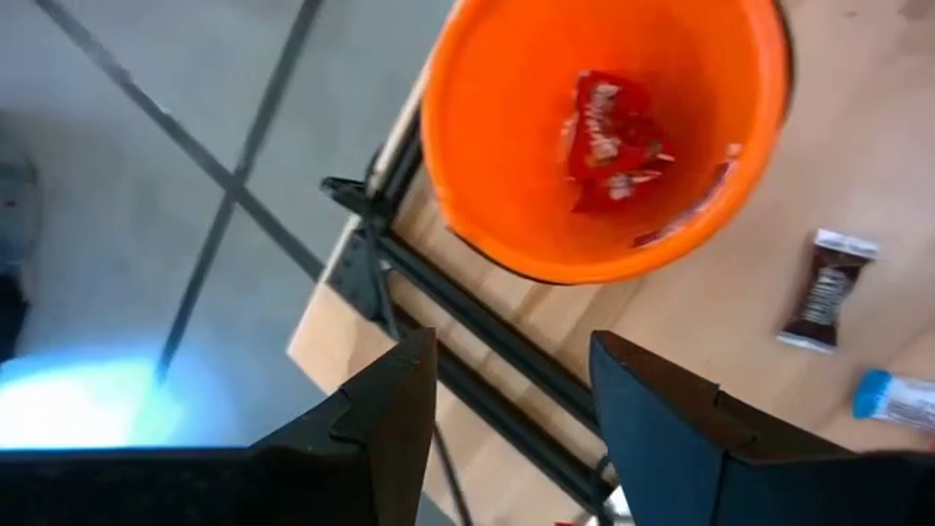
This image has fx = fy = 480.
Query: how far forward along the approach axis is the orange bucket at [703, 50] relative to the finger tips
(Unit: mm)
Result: 165
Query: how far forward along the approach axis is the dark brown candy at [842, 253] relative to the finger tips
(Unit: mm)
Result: 167
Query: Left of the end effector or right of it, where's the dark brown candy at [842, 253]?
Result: right
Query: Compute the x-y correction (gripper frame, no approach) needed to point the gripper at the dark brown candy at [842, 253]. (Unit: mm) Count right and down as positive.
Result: (208, 31)
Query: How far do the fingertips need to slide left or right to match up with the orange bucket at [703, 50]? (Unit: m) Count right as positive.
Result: 0.11
